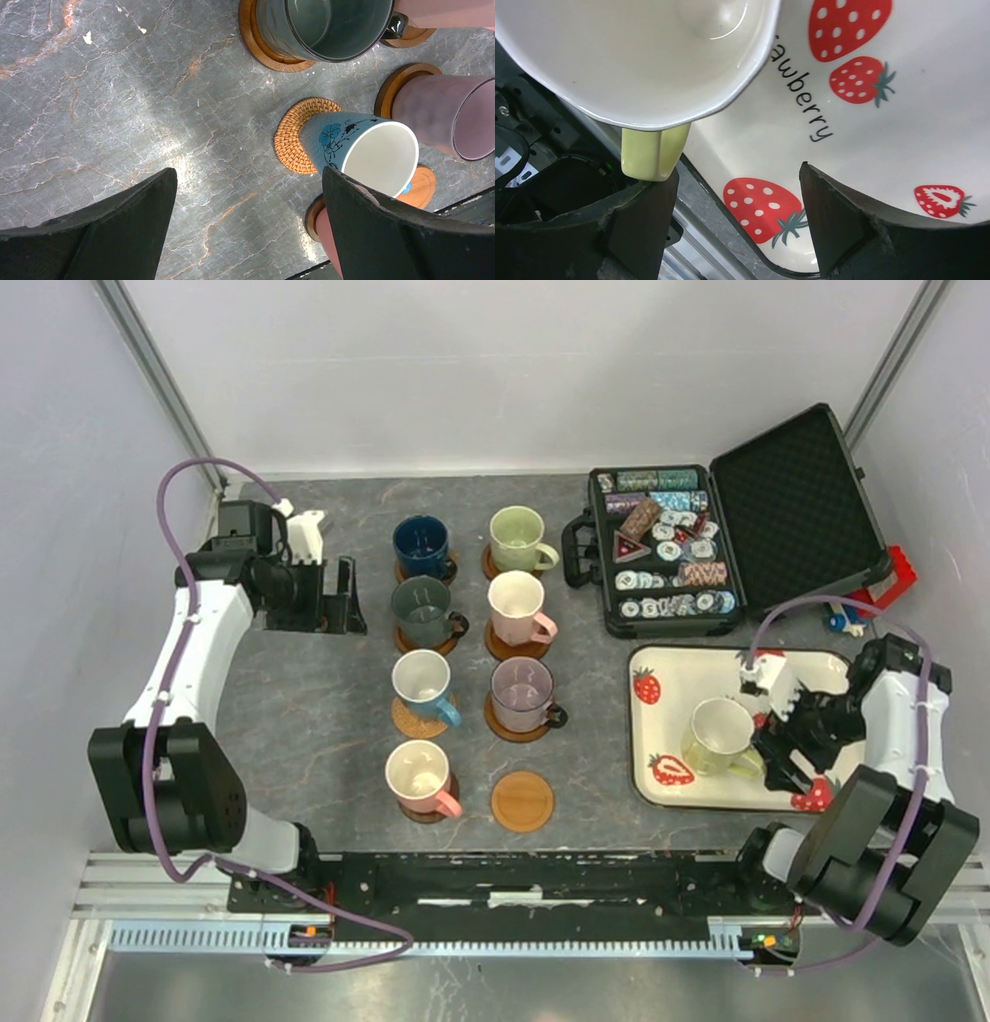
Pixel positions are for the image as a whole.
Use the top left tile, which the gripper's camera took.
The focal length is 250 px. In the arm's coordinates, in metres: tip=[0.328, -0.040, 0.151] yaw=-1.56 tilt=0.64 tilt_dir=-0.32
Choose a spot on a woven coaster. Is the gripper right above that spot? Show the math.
Woven coaster: at (295, 140)
Spot straight below the gripper: (218, 122)
Offset right in the picture ~ 0.091 m
Offset up in the picture ~ -0.026 m
Picture right, in the arm's axes = (cos(yaw), sin(yaw)) = (cos(-1.56), sin(-1.56)) = (0.011, -1.000)
Picture up, in the arm's axes = (-sin(yaw), cos(yaw)) = (1.000, 0.011)
Move = offset right * picture right + offset up * picture up = 0.091 * (0.011, -1.000) + (-0.026) * (1.000, 0.011) = (-0.025, -0.091) m
New position = tip + move = (0.328, -0.040) + (-0.025, -0.091) = (0.303, -0.131) m
Distance to move = sqrt((-0.025)**2 + (-0.091)**2) = 0.094 m
Lined up (within 0.02 m)? 0.094 >= 0.02, so no
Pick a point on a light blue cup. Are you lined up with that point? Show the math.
Light blue cup: at (361, 151)
Spot straight below the gripper: (218, 122)
Offset right in the picture ~ 0.133 m
Offset up in the picture ~ -0.021 m
Picture right, in the arm's axes = (cos(yaw), sin(yaw)) = (cos(-1.56), sin(-1.56)) = (0.011, -1.000)
Picture up, in the arm's axes = (-sin(yaw), cos(yaw)) = (1.000, 0.011)
Move = offset right * picture right + offset up * picture up = 0.133 * (0.011, -1.000) + (-0.021) * (1.000, 0.011) = (-0.020, -0.133) m
New position = tip + move = (0.328, -0.040) + (-0.020, -0.133) = (0.308, -0.173) m
Distance to move = sqrt((-0.020)**2 + (-0.133)**2) = 0.134 m
Lined up (within 0.02 m)? 0.134 >= 0.02, so no
